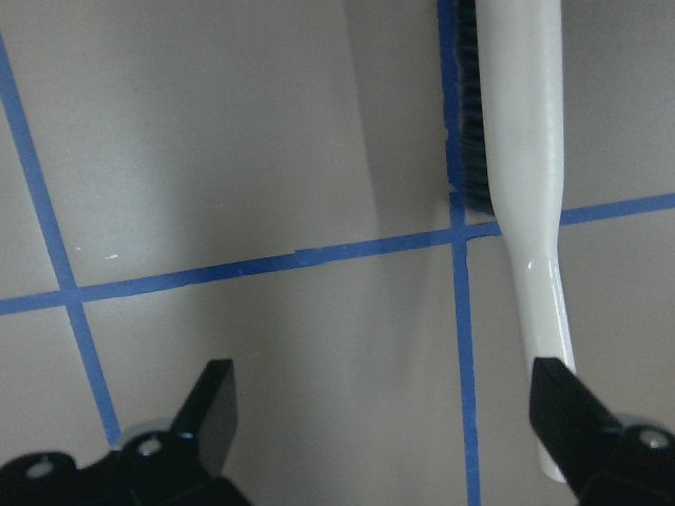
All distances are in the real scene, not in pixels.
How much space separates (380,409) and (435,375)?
0.145 feet

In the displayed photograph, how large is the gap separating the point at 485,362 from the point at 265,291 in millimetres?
156

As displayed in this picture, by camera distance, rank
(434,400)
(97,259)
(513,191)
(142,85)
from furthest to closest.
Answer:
(434,400), (97,259), (142,85), (513,191)

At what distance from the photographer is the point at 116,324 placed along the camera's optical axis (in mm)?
305

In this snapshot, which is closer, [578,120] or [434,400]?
[578,120]

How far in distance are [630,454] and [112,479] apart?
10.0cm

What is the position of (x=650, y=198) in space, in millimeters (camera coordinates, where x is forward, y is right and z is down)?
(313, 194, -34)

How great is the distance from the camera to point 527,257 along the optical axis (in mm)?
256

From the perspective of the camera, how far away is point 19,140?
0.270 meters

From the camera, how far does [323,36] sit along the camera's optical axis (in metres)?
0.269

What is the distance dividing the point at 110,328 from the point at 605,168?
12.69 inches

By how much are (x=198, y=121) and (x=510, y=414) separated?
0.283 meters

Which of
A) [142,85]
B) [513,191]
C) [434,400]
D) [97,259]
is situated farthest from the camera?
[434,400]

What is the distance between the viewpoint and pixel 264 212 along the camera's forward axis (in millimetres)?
293

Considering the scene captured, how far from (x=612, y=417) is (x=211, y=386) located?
0.094m

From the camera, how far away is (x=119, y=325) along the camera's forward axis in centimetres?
30.5

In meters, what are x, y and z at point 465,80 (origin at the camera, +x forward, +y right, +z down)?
(0.280, 0.068, -0.097)

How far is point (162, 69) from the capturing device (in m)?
0.267

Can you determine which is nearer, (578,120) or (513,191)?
(513,191)

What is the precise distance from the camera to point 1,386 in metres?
0.309

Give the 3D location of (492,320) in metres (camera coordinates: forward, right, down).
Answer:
(0.326, 0.097, 0.046)

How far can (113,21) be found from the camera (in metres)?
0.258

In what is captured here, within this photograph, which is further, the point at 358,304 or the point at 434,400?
the point at 434,400
